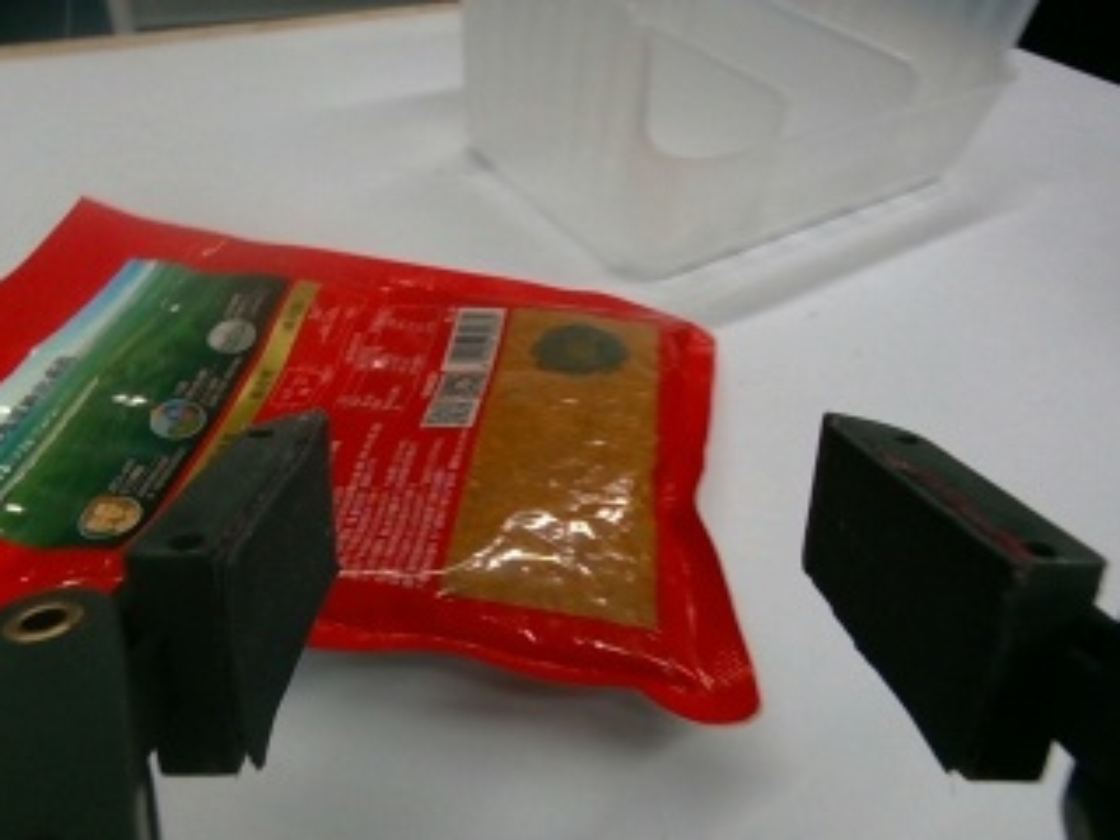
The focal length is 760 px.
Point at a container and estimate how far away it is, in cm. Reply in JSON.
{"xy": [698, 124], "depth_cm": 29.4}
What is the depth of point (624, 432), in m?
0.203
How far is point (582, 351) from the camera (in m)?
0.229
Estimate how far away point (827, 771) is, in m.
0.163
